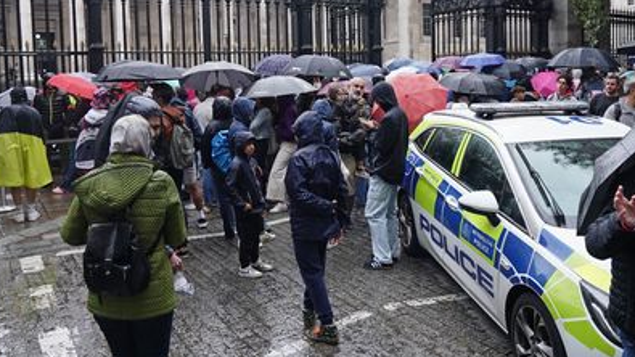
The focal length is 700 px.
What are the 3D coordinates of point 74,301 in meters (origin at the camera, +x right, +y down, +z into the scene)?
(-2.20, 1.12, 6.40)

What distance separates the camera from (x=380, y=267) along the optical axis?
710 cm

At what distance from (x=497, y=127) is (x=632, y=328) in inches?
116

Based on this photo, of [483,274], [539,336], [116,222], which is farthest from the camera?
[483,274]

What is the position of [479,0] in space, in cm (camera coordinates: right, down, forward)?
(428, -467, 1820)

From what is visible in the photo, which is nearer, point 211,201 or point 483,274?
point 483,274

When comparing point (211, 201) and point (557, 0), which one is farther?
point (557, 0)

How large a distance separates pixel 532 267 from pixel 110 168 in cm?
253

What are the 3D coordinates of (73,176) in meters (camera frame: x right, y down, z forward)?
(-3.31, -0.03, 9.57)

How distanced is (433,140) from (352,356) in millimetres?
2773

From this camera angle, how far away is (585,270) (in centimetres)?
382

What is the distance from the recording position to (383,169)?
685cm

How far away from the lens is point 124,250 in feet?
11.0

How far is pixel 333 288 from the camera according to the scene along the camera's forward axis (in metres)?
6.57

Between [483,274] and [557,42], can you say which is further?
[557,42]

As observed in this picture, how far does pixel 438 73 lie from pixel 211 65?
19.2 feet

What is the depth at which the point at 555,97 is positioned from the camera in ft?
41.1

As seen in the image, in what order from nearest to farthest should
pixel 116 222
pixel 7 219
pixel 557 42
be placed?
1. pixel 116 222
2. pixel 7 219
3. pixel 557 42

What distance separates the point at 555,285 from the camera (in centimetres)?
393

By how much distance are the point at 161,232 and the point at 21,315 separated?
3.19 meters

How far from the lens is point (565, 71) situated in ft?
44.7

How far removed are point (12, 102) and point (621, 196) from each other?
376 inches

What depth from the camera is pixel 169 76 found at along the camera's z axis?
32.7 feet
